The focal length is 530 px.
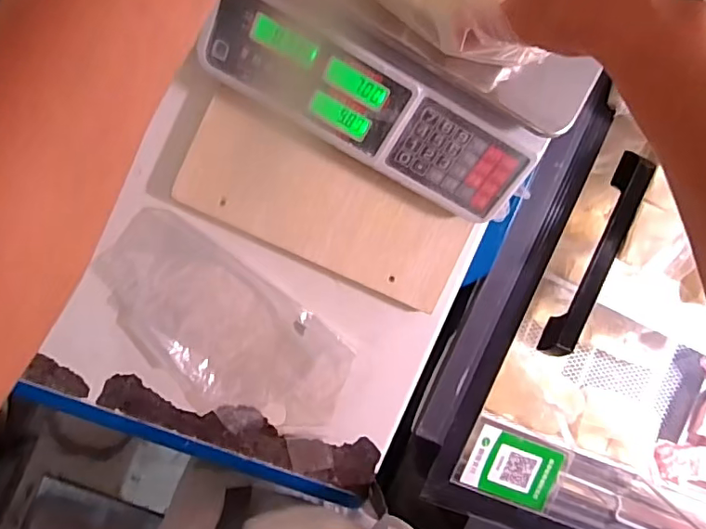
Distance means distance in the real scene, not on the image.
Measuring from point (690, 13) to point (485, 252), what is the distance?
0.368 metres

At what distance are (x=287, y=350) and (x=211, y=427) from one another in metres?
0.119

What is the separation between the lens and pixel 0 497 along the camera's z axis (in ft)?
4.290

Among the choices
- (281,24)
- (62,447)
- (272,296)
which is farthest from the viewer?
(62,447)

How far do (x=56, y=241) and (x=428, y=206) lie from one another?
0.410m

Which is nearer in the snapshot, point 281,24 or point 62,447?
point 281,24

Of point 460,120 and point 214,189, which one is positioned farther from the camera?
point 214,189

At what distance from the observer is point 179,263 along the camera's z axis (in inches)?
21.92

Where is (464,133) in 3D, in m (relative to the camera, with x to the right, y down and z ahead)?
(0.104, -0.123, 0.493)

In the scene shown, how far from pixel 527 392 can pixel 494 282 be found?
1.384ft

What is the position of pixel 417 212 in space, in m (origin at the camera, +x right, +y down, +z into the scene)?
(0.070, -0.055, 0.566)

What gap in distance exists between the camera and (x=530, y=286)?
65.8 centimetres

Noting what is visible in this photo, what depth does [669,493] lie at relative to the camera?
1037mm

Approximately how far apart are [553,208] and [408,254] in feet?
0.690

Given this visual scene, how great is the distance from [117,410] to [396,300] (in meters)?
0.321

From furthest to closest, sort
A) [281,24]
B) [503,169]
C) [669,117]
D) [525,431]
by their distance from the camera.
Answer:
[525,431] > [503,169] > [281,24] > [669,117]

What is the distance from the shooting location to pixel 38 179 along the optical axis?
192 mm

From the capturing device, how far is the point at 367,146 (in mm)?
511

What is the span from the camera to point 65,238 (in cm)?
21.8

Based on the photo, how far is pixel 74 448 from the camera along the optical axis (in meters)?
1.426

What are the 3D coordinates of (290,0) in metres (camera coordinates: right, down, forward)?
(-0.051, -0.218, 0.438)

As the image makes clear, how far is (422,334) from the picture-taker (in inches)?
23.62

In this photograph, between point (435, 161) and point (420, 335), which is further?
point (420, 335)
